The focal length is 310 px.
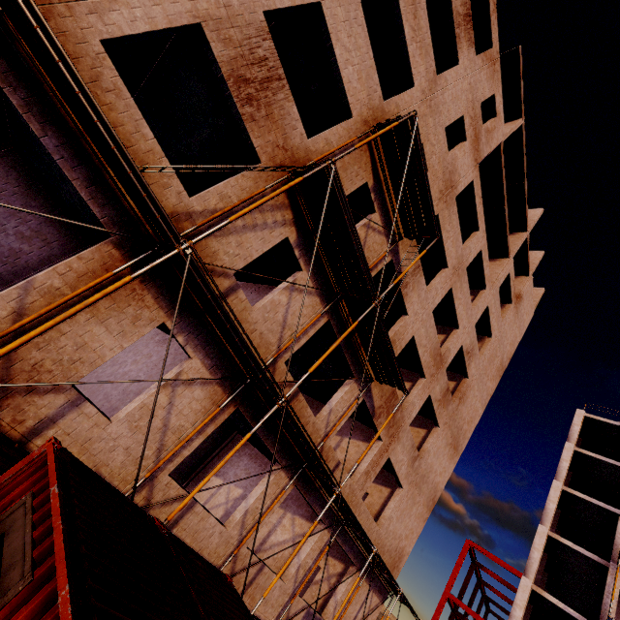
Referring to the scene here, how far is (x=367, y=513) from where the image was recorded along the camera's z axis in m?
13.6

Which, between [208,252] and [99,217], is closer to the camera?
[99,217]

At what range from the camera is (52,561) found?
261 cm

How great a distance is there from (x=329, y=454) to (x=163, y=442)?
6247 mm

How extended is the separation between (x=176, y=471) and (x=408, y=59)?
2090cm

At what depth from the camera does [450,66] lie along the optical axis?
1431cm

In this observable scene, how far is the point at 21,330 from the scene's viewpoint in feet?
17.6

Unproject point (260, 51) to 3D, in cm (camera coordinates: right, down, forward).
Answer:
(-121, -627, 753)

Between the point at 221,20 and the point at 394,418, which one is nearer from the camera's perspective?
the point at 221,20

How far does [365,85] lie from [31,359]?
37.8ft

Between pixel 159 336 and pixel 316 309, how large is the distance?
23.8ft

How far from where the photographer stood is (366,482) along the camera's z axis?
1323 cm

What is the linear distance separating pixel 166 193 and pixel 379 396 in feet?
35.0

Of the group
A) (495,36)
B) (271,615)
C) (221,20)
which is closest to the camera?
(221,20)

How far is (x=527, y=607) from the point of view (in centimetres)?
2338

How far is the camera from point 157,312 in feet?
22.2

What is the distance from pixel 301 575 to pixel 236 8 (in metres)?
17.0

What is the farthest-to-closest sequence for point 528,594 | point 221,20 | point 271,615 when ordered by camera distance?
point 528,594
point 271,615
point 221,20

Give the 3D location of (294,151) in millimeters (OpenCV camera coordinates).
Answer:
(-416, -4383, 8578)

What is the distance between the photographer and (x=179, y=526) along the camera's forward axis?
25.6 ft

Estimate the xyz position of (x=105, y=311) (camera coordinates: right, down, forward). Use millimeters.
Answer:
(-4048, 29, 6125)

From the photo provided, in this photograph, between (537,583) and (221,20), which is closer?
(221,20)

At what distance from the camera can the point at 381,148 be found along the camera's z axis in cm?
1096
